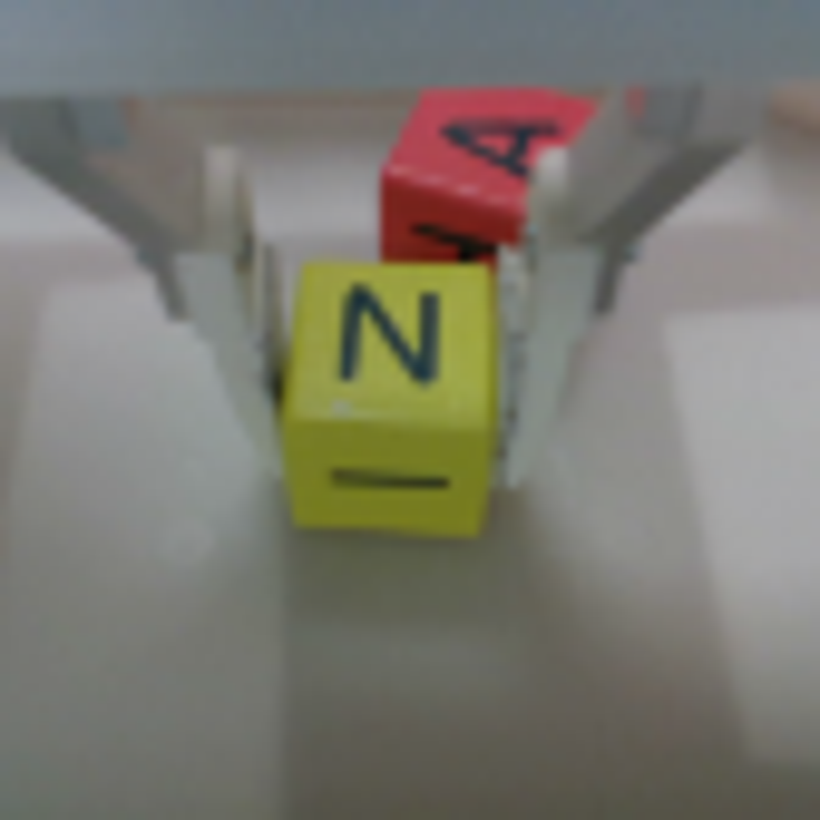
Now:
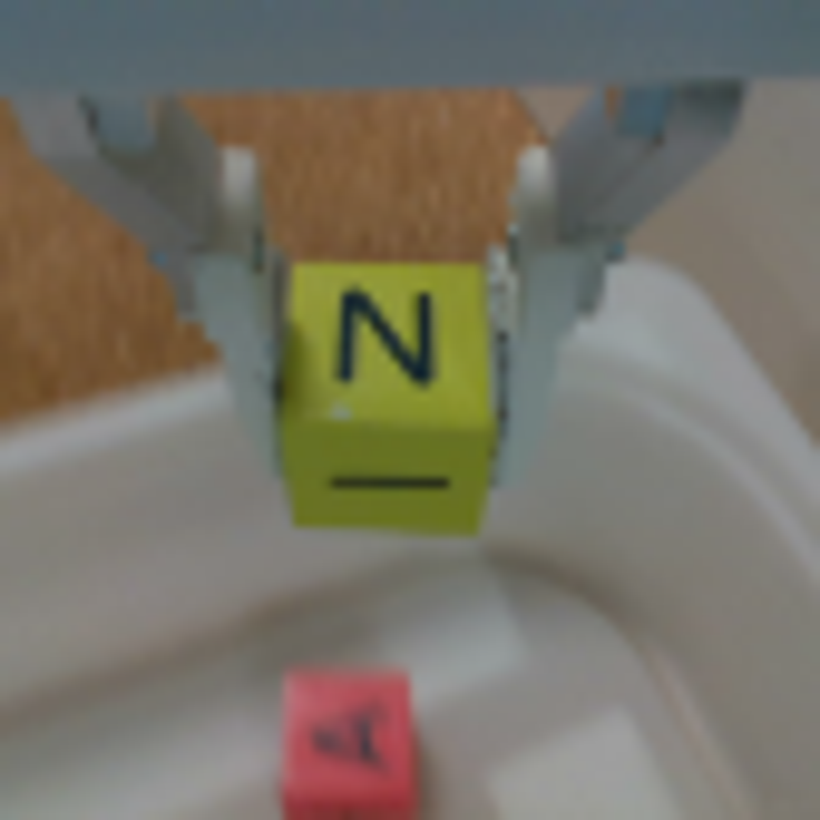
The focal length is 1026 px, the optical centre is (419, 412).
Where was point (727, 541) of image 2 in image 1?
out of view
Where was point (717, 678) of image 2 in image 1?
out of view
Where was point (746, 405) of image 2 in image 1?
out of view
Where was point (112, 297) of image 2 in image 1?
out of view
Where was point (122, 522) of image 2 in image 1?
out of view
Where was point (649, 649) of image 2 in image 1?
out of view
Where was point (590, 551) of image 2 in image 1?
out of view
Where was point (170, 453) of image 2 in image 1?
out of view
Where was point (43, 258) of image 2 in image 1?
out of view
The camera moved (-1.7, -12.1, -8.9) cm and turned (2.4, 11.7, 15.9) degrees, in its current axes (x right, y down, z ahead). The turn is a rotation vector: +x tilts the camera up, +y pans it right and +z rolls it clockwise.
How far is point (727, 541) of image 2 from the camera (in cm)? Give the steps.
In image 1: out of view, so can't triangulate
Depth by eye ≈ 28.7 cm
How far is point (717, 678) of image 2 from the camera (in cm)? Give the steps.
In image 1: out of view, so can't triangulate
Depth by eye ≈ 30.7 cm
